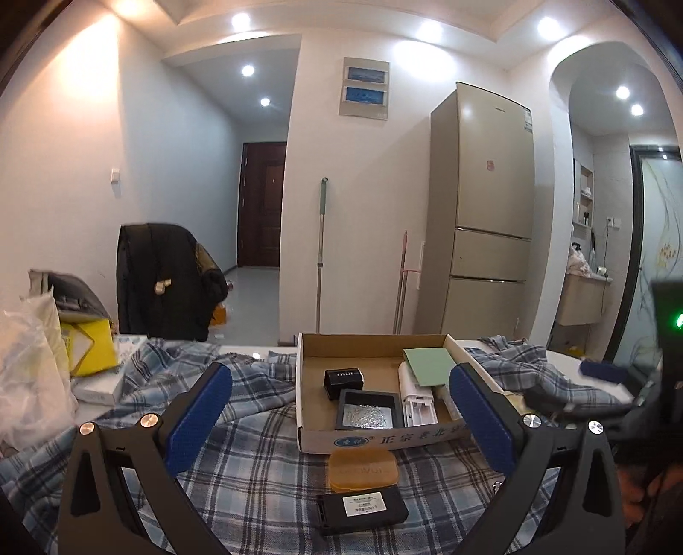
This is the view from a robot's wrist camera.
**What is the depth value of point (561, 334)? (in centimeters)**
182 cm

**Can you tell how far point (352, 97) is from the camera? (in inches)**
55 in

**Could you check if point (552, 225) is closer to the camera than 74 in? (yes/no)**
Yes

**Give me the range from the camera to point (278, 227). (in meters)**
4.08 m

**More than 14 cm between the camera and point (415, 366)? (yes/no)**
Yes

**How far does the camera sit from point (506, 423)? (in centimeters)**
6 cm

